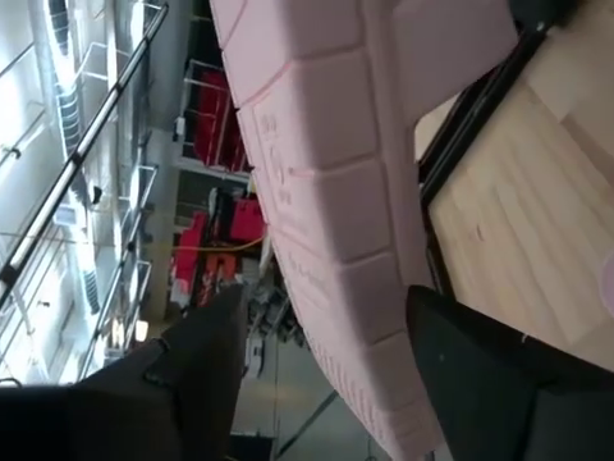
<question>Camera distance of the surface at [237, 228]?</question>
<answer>3.10m</answer>
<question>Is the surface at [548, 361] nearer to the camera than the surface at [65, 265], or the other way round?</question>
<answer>the surface at [548, 361]</answer>
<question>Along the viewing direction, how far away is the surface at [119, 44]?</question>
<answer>4.50m</answer>
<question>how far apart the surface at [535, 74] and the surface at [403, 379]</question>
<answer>0.53m</answer>
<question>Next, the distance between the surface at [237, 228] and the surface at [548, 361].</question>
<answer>3.09m</answer>
